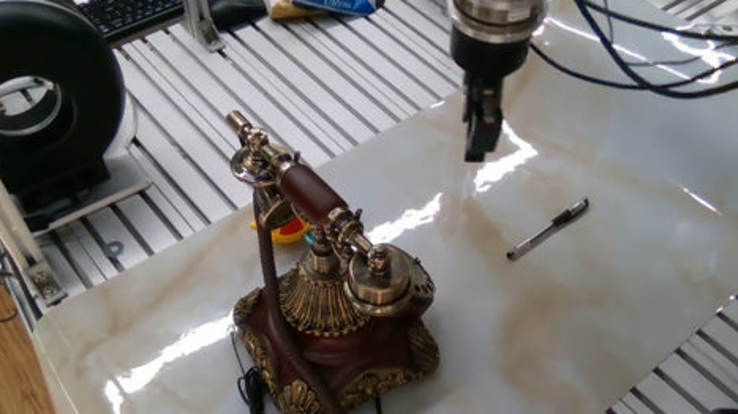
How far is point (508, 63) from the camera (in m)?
0.660
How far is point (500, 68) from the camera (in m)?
0.661
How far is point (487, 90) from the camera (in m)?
0.681
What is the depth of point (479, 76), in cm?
67.2
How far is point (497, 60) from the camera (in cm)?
65.3
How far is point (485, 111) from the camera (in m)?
0.672
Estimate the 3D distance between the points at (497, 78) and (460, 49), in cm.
4.2
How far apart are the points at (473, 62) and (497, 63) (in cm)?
2.1
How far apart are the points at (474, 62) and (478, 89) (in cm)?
2.9
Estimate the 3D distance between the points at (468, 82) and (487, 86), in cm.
2.6
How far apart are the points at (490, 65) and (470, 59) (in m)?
0.019
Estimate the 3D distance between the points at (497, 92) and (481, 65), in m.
0.033
